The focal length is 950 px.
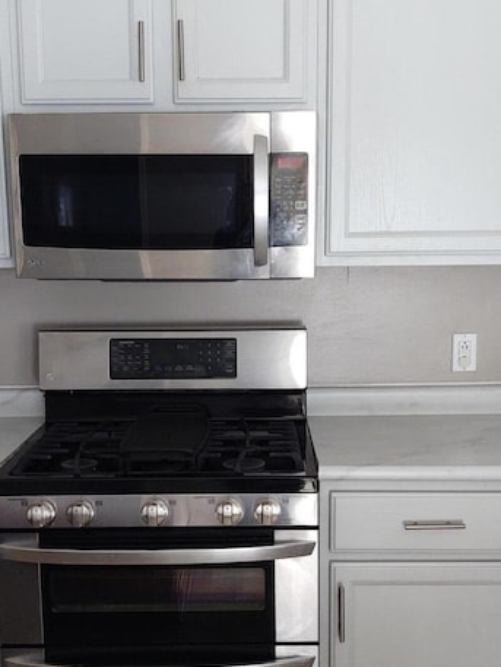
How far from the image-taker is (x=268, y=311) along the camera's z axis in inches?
105

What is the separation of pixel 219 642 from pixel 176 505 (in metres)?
0.34

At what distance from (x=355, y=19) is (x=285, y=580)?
51.9 inches

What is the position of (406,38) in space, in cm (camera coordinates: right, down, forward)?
(37, -69, 232)

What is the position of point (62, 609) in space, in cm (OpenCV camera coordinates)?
(-43, 63, 214)

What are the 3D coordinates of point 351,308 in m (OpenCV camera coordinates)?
(0.28, -0.07, 2.69)

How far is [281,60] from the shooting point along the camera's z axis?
2323mm

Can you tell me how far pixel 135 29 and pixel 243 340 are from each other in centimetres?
82

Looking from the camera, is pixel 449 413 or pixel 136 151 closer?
pixel 136 151

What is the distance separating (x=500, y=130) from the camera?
2.34 metres

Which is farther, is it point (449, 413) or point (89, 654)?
point (449, 413)

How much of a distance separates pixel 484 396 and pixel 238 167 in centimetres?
97

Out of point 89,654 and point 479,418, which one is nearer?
point 89,654

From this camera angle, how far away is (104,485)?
208 cm

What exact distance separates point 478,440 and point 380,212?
62cm

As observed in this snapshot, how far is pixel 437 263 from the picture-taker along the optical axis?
93.8 inches

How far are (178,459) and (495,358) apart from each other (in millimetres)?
1015

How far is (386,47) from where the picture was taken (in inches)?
91.4

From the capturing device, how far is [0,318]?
2.70 m

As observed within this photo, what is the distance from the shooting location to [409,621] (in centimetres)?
220

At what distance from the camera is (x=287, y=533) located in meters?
2.11
